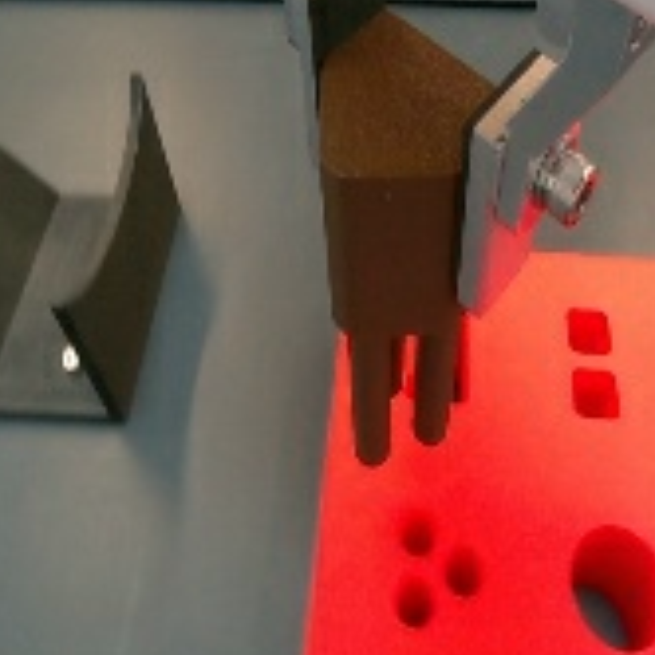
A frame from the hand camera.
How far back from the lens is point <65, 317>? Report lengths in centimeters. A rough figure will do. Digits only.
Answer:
28
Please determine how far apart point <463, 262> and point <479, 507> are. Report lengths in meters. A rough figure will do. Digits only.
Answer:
0.12
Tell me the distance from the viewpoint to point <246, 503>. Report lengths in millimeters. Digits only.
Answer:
302
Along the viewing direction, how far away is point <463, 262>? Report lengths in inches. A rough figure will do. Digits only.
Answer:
5
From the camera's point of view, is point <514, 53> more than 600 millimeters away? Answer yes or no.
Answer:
no
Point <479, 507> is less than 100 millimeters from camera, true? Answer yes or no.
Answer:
no
